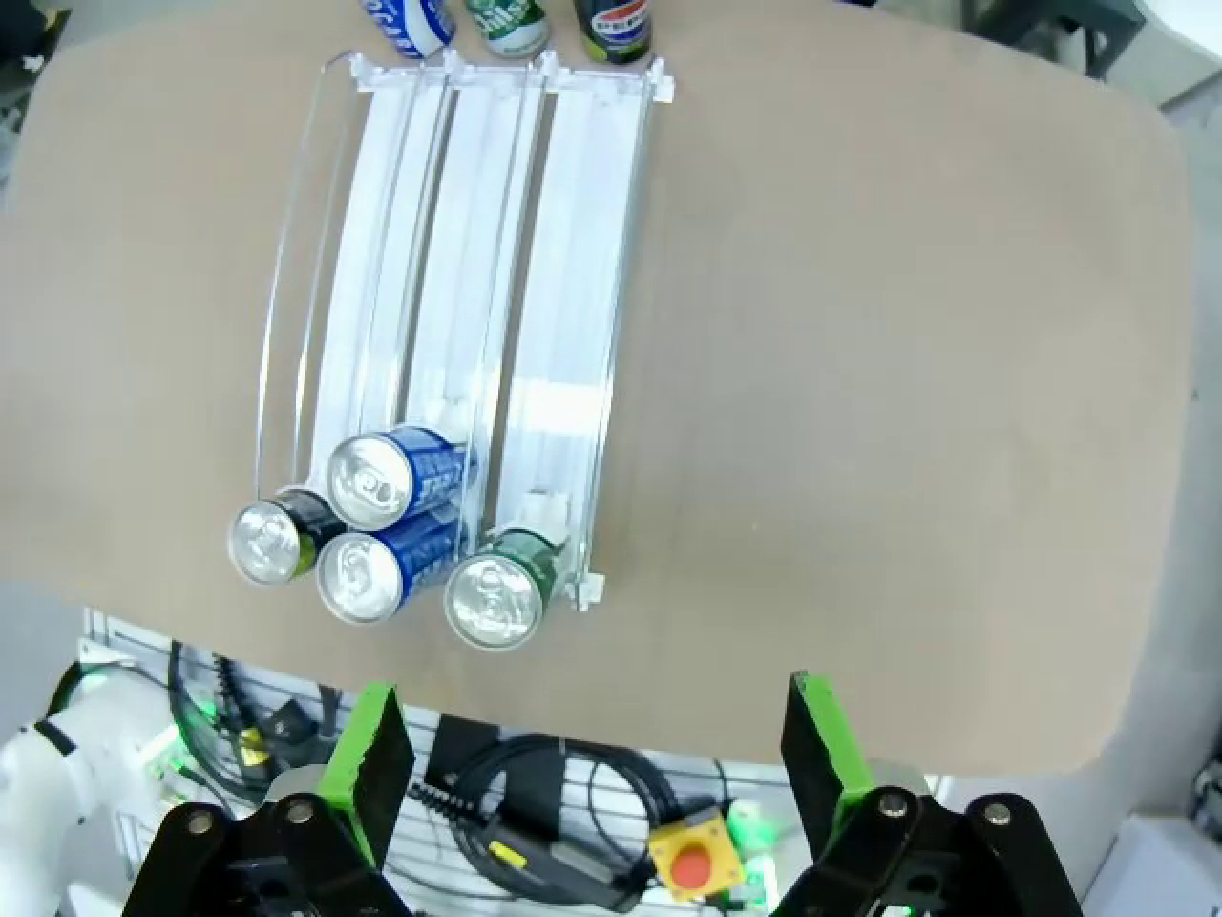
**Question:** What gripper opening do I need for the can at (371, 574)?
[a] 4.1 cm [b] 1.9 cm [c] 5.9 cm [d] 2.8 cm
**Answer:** [a]

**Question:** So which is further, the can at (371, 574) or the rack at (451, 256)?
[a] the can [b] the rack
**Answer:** [b]

